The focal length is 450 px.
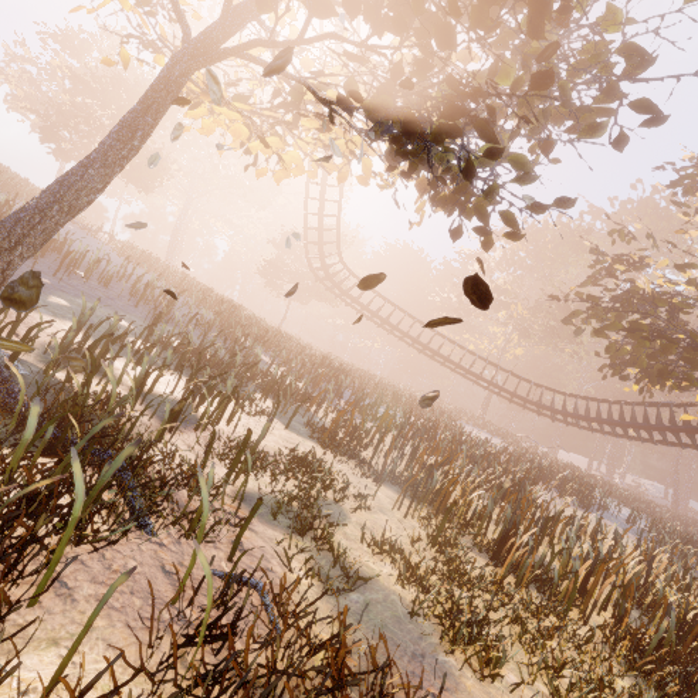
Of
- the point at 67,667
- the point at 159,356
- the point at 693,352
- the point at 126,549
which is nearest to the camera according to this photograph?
the point at 67,667

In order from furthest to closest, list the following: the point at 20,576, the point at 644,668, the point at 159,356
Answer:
1. the point at 159,356
2. the point at 644,668
3. the point at 20,576

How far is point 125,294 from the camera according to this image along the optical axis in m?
16.1

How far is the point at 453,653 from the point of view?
17.0 ft

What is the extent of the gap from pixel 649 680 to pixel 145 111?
11.0 m

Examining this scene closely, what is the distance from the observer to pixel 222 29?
22.2ft

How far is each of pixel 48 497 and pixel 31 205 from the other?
4.10 meters

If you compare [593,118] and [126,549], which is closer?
[126,549]

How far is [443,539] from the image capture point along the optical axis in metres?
8.45

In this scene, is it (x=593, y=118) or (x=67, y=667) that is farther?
(x=593, y=118)

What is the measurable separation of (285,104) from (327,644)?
11.0m

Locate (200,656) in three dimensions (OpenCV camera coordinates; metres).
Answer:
(-1.09, 2.29, 3.63)

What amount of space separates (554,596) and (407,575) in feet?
11.9

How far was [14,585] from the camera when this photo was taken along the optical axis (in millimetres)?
3481

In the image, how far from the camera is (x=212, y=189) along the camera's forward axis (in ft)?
158

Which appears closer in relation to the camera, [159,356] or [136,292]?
[159,356]

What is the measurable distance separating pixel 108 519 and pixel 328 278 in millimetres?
25651

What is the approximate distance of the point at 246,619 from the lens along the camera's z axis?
426 cm

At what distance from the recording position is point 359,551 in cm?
684

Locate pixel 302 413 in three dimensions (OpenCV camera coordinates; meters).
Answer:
(-1.33, 1.89, 13.86)

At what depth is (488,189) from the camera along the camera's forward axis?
6.97 metres

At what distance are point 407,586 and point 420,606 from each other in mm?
856

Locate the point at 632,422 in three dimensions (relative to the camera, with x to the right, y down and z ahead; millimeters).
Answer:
(16085, 4089, 25114)
